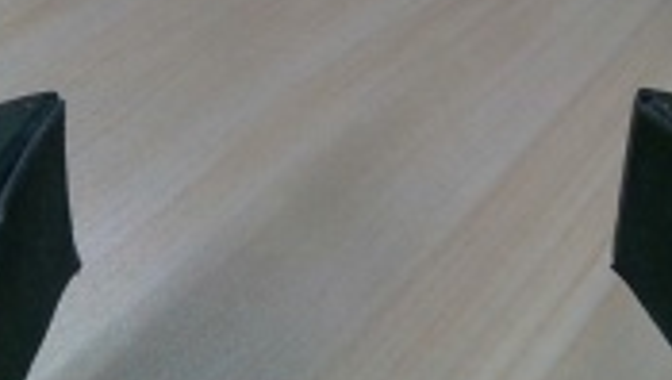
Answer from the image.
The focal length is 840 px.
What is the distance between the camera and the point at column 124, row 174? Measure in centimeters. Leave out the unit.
14.5
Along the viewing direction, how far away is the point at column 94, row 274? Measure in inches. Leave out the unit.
5.3
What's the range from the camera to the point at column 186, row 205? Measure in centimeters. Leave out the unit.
14.5
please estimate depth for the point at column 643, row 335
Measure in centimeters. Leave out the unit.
15.7
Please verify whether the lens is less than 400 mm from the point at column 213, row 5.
yes
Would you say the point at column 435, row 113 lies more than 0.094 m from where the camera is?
yes
